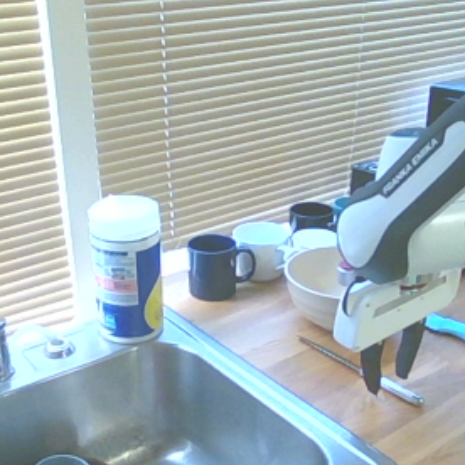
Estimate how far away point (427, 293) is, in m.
0.838
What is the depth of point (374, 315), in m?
0.794
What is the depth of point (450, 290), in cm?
86.6
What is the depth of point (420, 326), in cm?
86.8
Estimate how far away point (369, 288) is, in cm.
78.5
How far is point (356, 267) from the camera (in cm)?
67.1
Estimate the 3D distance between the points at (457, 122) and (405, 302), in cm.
33.5
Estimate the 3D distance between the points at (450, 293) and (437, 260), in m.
0.245
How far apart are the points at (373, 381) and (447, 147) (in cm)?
39.8
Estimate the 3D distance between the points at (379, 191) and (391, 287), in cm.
20.2
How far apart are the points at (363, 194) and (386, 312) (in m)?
0.207
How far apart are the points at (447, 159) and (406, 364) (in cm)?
43.0
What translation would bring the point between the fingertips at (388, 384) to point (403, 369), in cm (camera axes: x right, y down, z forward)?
2.5, -1.8, 1.2
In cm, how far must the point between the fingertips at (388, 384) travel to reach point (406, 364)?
3.8
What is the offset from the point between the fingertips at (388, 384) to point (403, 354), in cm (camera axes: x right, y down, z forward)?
2.2, -4.0, 0.4
